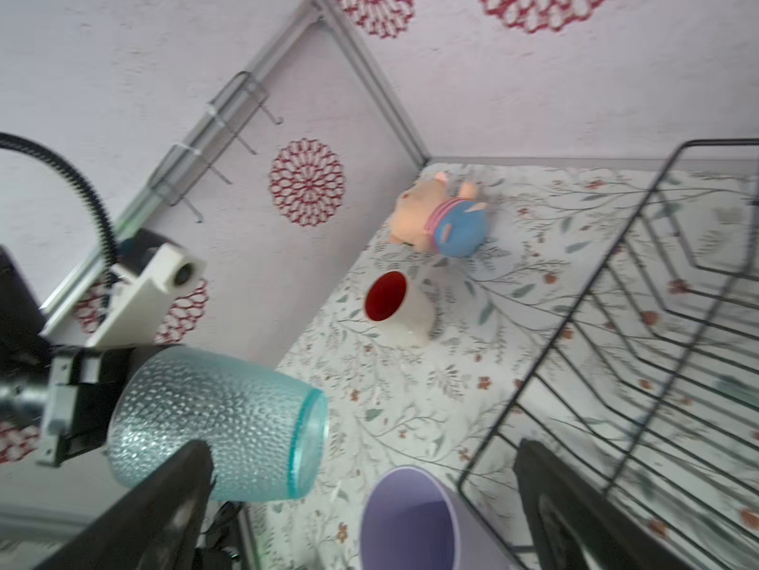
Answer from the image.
Suppose the plush toy and the light-blue cup swapped spots. In the image, which side of the plush toy would the light-blue cup then be on: right or left?
Answer:
right
To wedge a folded napkin into the gap between the light-blue cup and the plush toy, which side of the light-blue cup should it go against, from the camera's view: left or right?
Answer:
right
Zoomed in at the top of this image and scrolling down, which of the light-blue cup or the plush toy comes into view first?
Answer:
the plush toy
